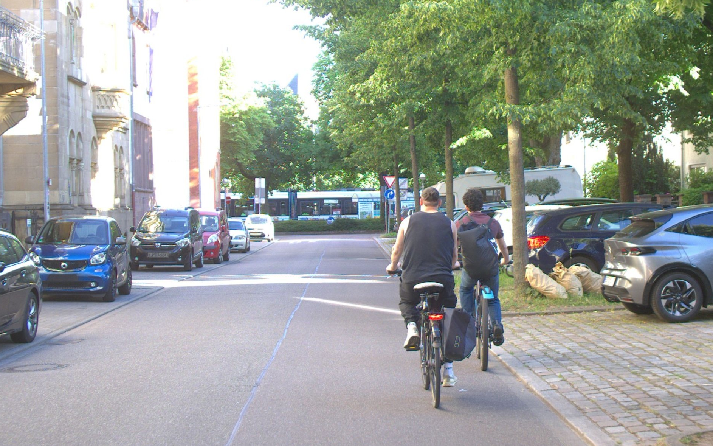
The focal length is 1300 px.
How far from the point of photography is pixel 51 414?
34.9ft

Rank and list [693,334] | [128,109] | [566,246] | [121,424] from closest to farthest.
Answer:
1. [121,424]
2. [693,334]
3. [566,246]
4. [128,109]

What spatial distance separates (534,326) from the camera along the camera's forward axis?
56.7 feet

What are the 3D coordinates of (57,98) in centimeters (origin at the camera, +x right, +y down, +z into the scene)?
(-750, -309, 3249)

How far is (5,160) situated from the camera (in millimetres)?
28036

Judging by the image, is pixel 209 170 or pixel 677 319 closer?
pixel 677 319

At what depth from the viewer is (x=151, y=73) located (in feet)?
165

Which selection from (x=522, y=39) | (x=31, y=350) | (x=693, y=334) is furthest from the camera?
(x=522, y=39)

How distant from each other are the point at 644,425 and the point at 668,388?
1915mm

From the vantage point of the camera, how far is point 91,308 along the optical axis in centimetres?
2253

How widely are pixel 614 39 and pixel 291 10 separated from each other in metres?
5.07

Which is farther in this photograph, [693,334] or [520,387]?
[693,334]

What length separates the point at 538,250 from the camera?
767 inches

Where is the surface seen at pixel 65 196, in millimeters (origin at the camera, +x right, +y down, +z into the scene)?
(-7862, -714, 34979)

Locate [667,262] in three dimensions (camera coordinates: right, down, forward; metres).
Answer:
(3.82, 0.48, 15.90)

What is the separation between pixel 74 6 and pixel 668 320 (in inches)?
910

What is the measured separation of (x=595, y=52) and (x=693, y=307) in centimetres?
337

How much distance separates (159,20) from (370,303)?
3116cm

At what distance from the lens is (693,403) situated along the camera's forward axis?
10.2 meters

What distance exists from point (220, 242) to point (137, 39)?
702cm

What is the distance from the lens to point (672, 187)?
5520 centimetres

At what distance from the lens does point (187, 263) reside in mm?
35567

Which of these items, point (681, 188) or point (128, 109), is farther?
point (681, 188)
